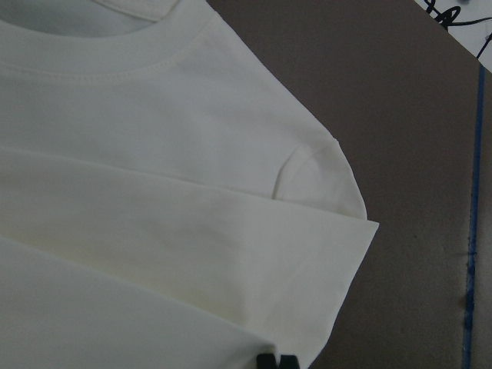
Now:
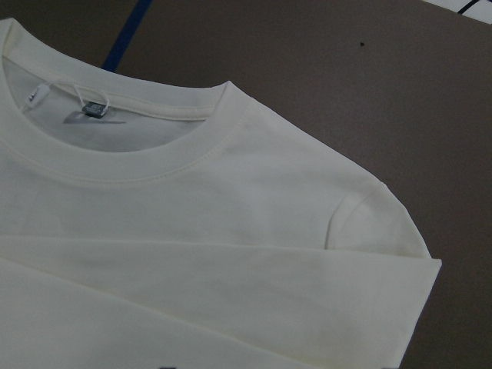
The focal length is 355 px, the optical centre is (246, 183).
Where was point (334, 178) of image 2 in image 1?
[291, 126]
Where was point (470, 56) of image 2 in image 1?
[416, 38]
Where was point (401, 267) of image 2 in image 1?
[340, 226]
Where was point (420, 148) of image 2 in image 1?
[368, 114]
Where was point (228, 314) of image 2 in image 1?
[164, 260]
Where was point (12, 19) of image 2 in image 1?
out of view
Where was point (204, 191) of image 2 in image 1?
[147, 108]
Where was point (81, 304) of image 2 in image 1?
out of view
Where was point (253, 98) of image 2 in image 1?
[216, 13]
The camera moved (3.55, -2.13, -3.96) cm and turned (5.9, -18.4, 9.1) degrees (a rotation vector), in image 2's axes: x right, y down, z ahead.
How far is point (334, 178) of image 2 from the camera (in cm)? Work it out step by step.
In image 1: (291, 126)
Lens distortion: small
Corrected for the turn = (291, 126) rotated by (-5.9, 18.4, -9.1) degrees = (406, 143)
Parallax in x = 406 - 334 = 72 px
Pixels from centre = 406 - 246 = 160 px
Depth = (focal length * move right - pixels from centre * move ahead) / parallax = (355 * 3.55 - 160 * (-3.96)) / 72 = (1260.25 - (-633.6)) / 72 = 1893.85 / 72 = 26.3 cm
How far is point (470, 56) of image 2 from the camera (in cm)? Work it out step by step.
In image 1: (416, 38)
Lens distortion: small
Corrected for the turn = (416, 38) rotated by (-5.9, 18.4, -9.1) degrees = (544, 12)
Parallax in x = 544 - 470 = 74 px
Pixels from centre = 544 - 246 = 298 px
Depth = (focal length * move right - pixels from centre * move ahead) / parallax = (355 * 3.55 - 298 * (-3.96)) / 74 = (1260.25 - (-1180.08)) / 74 = 2440.33 / 74 = 33.0 cm
